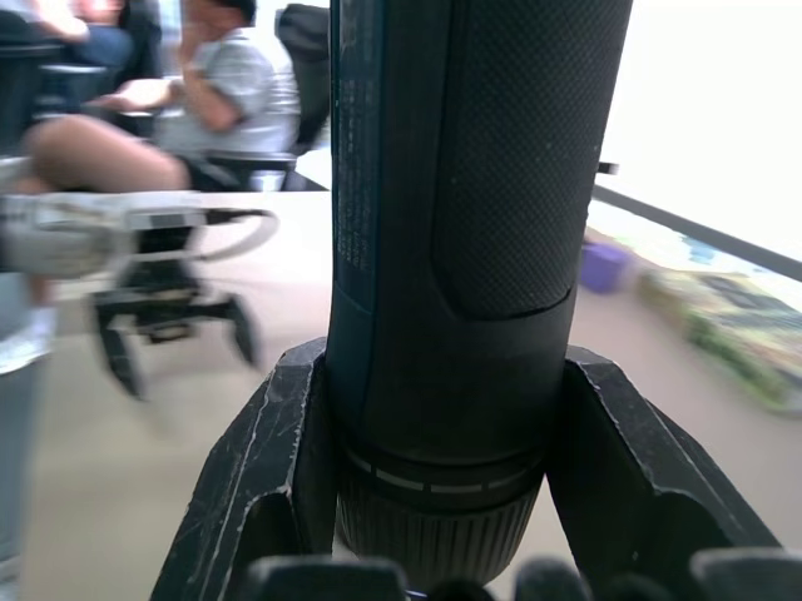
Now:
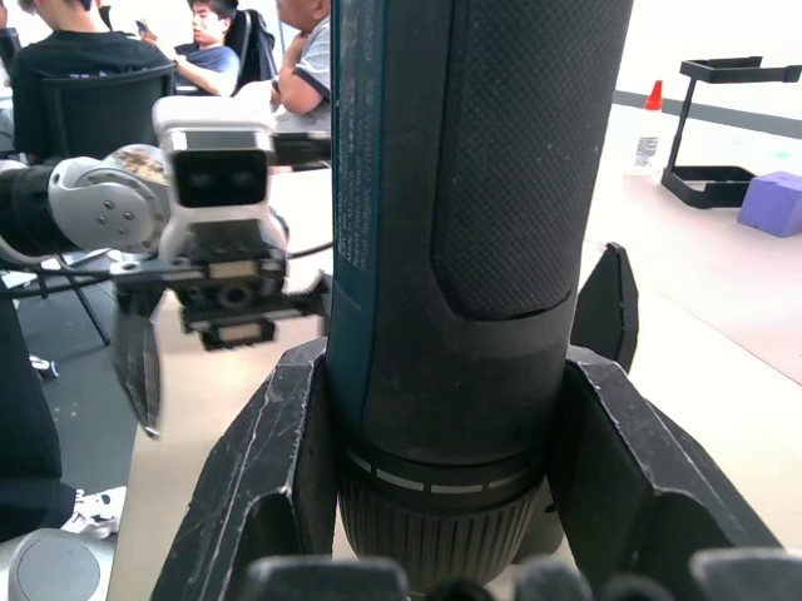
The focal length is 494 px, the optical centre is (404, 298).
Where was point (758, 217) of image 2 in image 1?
[587, 277]
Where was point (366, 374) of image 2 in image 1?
on the gripper
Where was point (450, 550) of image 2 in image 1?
on the gripper
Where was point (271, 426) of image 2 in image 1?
on the gripper
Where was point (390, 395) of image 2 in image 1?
on the gripper
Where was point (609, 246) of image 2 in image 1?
hidden
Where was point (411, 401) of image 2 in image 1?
on the gripper
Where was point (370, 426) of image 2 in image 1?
on the gripper
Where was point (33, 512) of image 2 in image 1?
out of view
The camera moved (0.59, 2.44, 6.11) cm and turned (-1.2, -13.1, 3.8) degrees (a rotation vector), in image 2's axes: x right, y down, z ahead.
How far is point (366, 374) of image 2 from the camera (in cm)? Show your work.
Same point in image 1: it moves with the camera, so can't triangulate
Depth ≈ 7.0 cm
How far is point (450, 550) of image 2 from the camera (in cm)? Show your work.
Same point in image 1: it moves with the camera, so can't triangulate
Depth ≈ 7.9 cm
